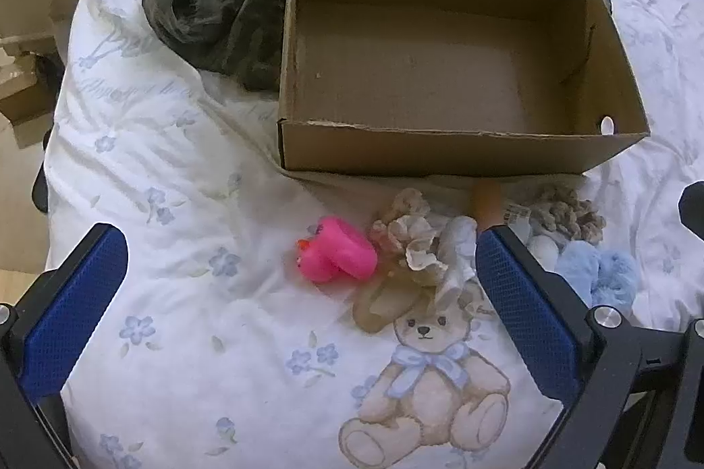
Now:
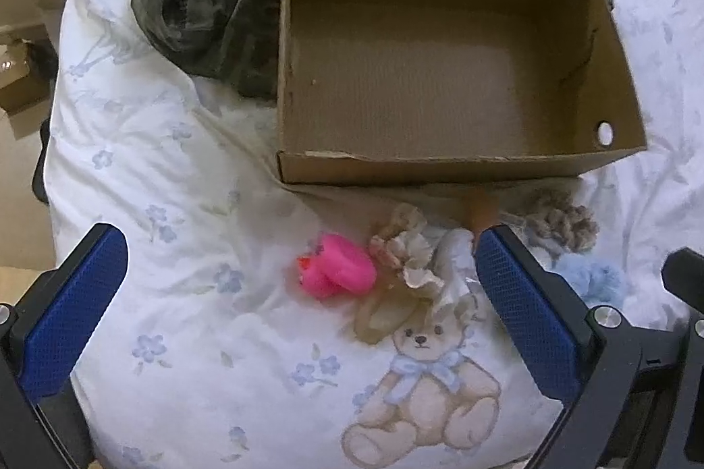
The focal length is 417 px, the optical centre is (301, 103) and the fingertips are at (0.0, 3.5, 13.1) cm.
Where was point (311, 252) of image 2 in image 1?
[312, 235]
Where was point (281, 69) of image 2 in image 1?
[287, 44]
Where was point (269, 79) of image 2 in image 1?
[274, 70]
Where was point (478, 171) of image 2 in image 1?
[481, 155]
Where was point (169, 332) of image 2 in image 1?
[160, 313]
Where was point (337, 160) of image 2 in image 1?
[338, 130]
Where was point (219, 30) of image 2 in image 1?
[227, 24]
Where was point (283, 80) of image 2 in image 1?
[288, 54]
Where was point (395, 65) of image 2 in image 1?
[399, 62]
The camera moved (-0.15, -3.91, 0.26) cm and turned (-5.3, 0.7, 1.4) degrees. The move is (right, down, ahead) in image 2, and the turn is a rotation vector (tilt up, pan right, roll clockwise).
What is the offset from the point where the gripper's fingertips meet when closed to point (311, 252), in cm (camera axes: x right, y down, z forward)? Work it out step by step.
Match in image 1: (312, 235)
Lens distortion: small
Corrected for the turn = (312, 235) rotated by (5.3, -0.7, -1.4) degrees = (309, 193)
Disparity in y = 193 - 252 = -59 px
Pixels from centre = 193 - 103 = 90 px
Depth = (focal length * move down - pixels from centre * move ahead) / disparity = (417 * (-3.91) - 90 * 0.26) / (-59) = (-1630.47 - 23.4) / (-59) = -1653.87 / (-59) = 28.0 cm
Right of the camera ~ 0.7 cm
Down from the camera ~ 10.4 cm
From the fingertips = (right, down, depth) - fingertips = (0.7, 10.4, 28.0) - (0.0, 3.5, 13.1) = (0.7, 6.9, 14.9) cm
Between the fingers? no
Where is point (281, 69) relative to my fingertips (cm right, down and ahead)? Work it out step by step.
Match in image 1: (287, 44)
Lens distortion: small
Corrected for the turn = (287, 44) rotated by (5.3, -0.7, -1.4) degrees = (280, 4)
Disparity in y = 4 - 69 = -65 px
Pixels from centre = 4 - 103 = -99 px
Depth = (focal length * move down - pixels from centre * move ahead) / disparity = (417 * (-3.91) - (-99) * 0.26) / (-65) = (-1630.47 - (-25.74)) / (-65) = -1604.73 / (-65) = 24.7 cm
Right of the camera = (x - centre x) * depth / focal length = (281 - 301) * 24.7 / 417 = -1.2 cm
Down from the camera = (y - centre y) * depth / focal length = (69 - 103) * 24.7 / 417 = -2.0 cm
From the fingertips = (right, down, depth) - fingertips = (-1.2, -2.0, 24.7) - (0.0, 3.5, 13.1) = (-1.2, -5.5, 11.6) cm
Between the fingers? no
